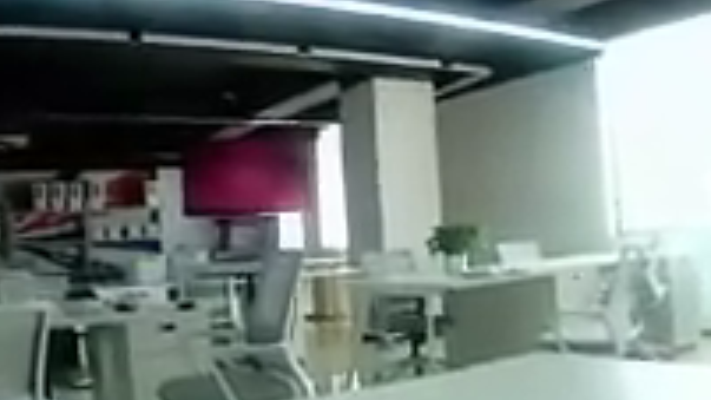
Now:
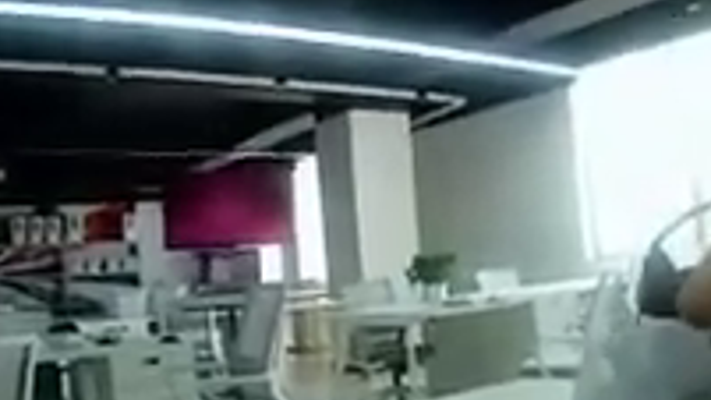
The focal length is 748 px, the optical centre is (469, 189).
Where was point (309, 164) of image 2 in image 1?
[332, 132]
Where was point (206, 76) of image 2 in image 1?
[229, 43]
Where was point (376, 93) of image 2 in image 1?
[400, 62]
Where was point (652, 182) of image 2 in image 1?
[676, 158]
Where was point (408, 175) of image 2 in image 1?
[431, 145]
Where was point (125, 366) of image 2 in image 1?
[142, 332]
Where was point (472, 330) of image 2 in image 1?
[491, 302]
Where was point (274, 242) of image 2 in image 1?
[295, 209]
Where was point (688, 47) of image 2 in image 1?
out of view
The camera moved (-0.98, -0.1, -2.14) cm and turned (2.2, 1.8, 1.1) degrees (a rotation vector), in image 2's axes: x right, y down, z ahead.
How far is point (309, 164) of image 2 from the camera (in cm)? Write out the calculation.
Same point in image 1: (332, 132)
Lens distortion: small
Corrected for the turn = (332, 132) rotated by (-2.2, -1.8, -1.1) degrees = (307, 163)
Shift in x = 307 - 309 = -2 px, too small to triangulate
Depth: about 588.2 cm
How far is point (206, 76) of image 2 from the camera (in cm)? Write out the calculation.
Same point in image 1: (229, 43)
Lens distortion: too large to triangulate
Depth: about 512.0 cm
